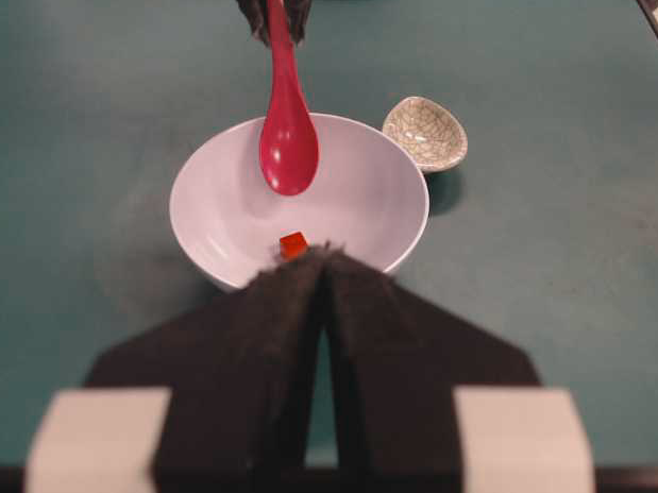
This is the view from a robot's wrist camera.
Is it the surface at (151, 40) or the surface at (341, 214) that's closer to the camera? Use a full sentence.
Depth-wise, of the surface at (151, 40) and the surface at (341, 214), the nearer is the surface at (341, 214).
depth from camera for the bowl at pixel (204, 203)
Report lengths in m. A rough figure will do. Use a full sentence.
The camera is separated from the bowl at pixel (204, 203) by 0.37 meters.
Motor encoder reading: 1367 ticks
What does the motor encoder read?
1367 ticks
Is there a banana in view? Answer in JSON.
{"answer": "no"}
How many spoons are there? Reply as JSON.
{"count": 1}
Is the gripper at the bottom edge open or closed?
The gripper is closed.
